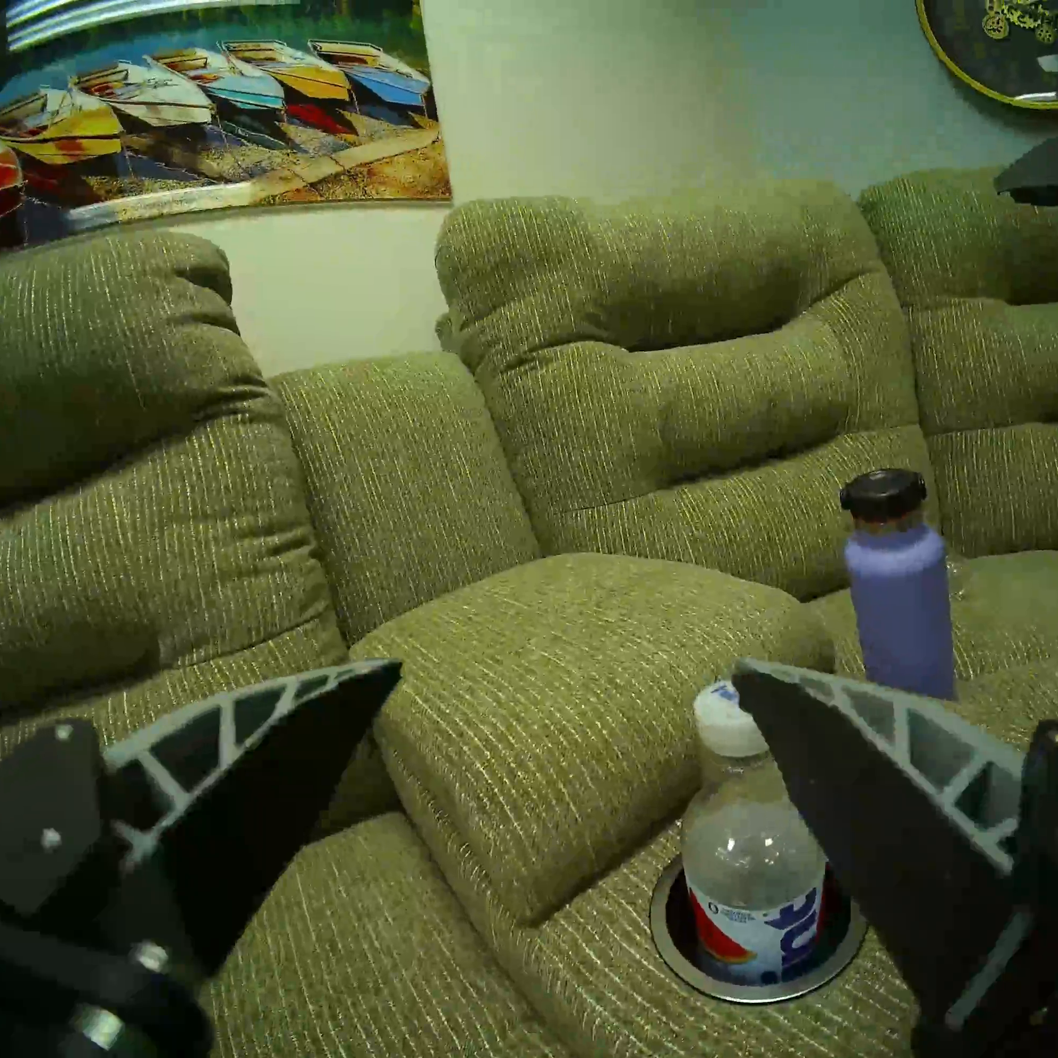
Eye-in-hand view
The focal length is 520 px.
Say which is nearer to the lens: the bottle near (893, 552) or the cup holder near (671, 912).

That's the cup holder.

Given the white cap near (727, 729) and the black loop lid near (893, 494), return the one closer to the camera.

Should be the white cap.

The black loop lid near (893, 494) — real length? [centimetres]

5.9 centimeters end to end.

